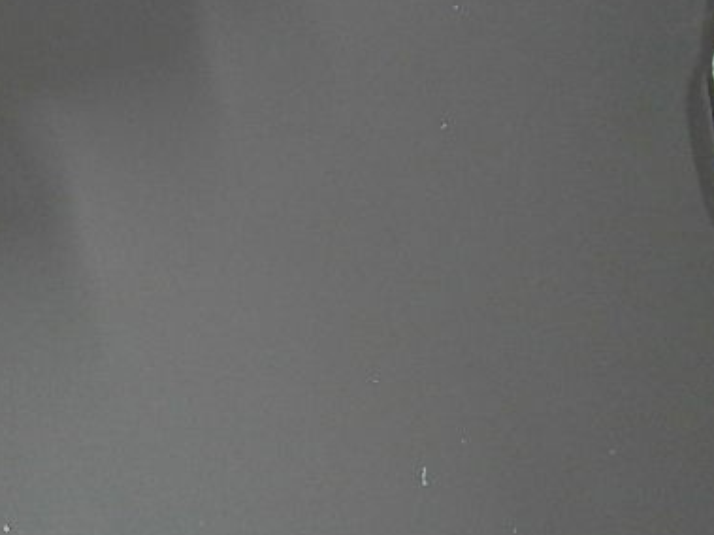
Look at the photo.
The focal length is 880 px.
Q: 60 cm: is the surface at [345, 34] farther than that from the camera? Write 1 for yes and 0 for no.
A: 0
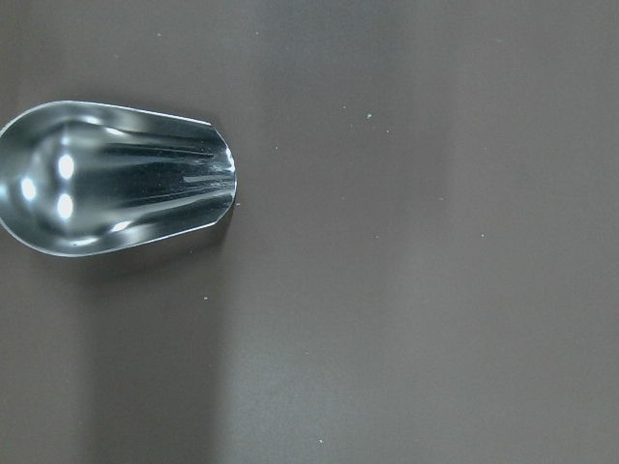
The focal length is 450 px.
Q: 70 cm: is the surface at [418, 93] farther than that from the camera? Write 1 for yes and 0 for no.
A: 0
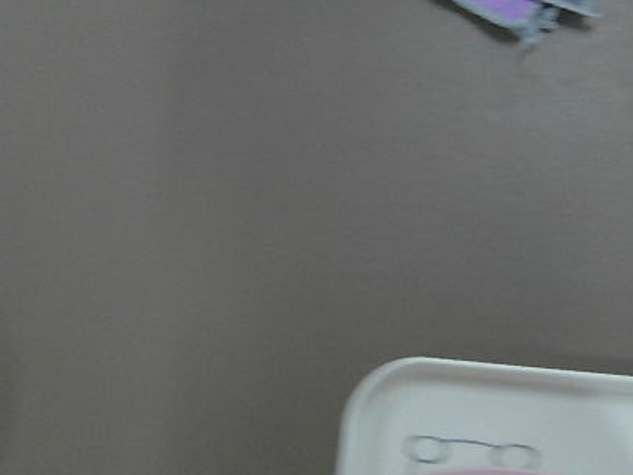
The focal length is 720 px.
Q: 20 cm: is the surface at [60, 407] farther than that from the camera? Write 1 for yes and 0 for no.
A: 1
